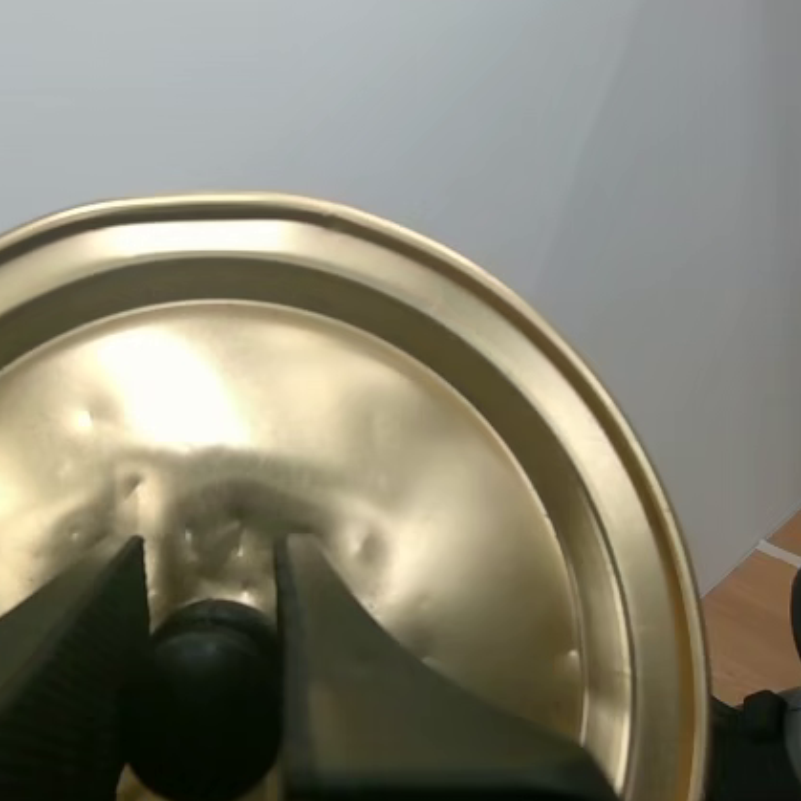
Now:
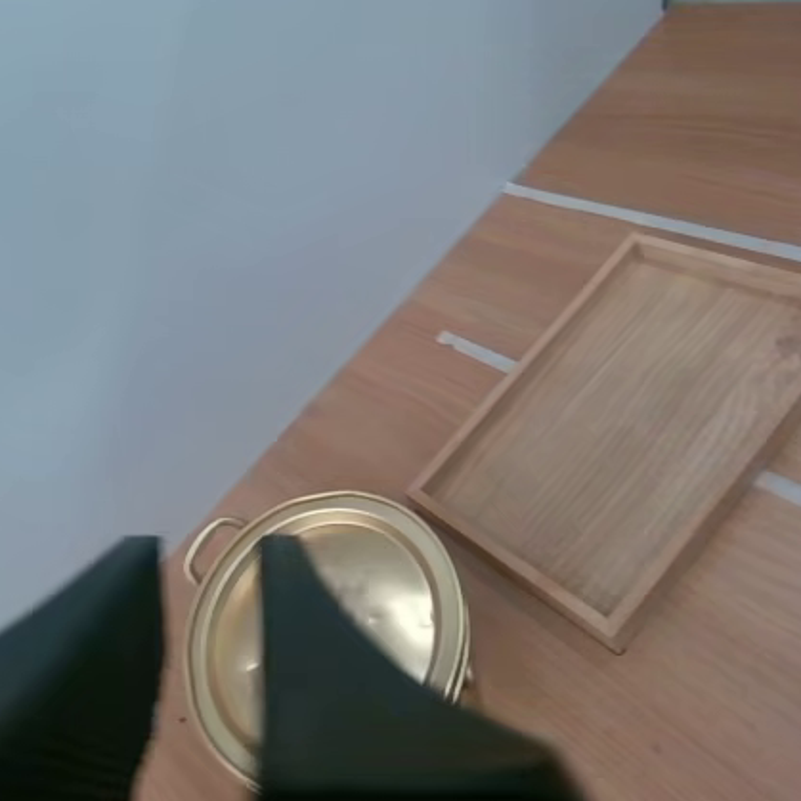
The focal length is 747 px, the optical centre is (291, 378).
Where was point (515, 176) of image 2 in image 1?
[770, 535]
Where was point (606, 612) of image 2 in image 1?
out of view
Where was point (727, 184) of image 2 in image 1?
out of view
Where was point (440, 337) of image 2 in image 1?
hidden
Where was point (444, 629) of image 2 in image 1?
out of view
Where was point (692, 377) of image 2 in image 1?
out of view
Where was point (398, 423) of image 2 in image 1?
hidden
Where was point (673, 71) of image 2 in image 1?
out of view
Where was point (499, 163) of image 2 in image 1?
[755, 521]
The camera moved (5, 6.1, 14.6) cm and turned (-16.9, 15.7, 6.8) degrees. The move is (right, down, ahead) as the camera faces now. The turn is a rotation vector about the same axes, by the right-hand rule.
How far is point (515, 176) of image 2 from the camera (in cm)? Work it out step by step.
Same point in image 1: (770, 535)
Lens distortion: small
With the camera's turn undone = (770, 535) rotated by (16.9, -15.7, -6.8) degrees = (517, 267)
Disparity in y = 267 - 176 = 91 px
Pixels from centre = 267 - 378 = -111 px
Depth = (focal length * move down - pixels from centre * move ahead) / disparity = (747 * 6.1 - (-111) * 14.6) / 91 = (4556.7 - (-1620.6)) / 91 = 6177.3 / 91 = 67.9 cm
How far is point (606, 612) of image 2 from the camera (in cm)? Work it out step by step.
Same point in image 1: out of view, so can't triangulate
Estimated depth: about 41.2 cm
